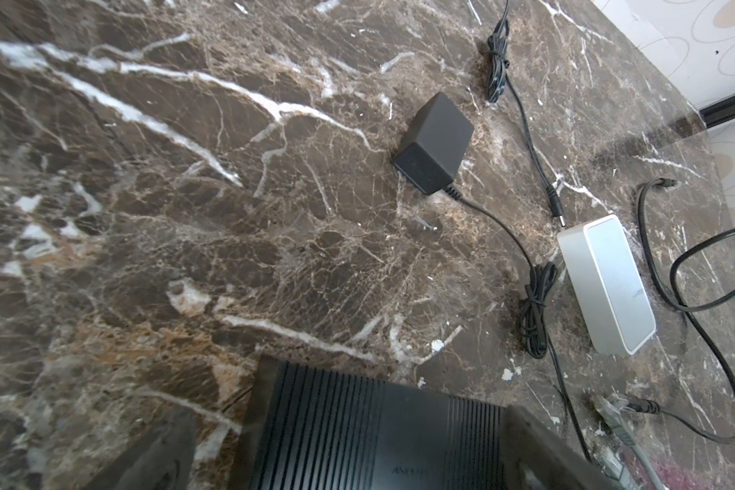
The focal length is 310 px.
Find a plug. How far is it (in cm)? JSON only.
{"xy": [435, 140], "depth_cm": 18.7}
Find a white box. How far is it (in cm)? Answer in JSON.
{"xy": [615, 305], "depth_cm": 25.3}
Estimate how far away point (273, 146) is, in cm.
16.6
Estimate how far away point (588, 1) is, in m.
0.44
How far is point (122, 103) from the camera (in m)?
0.14
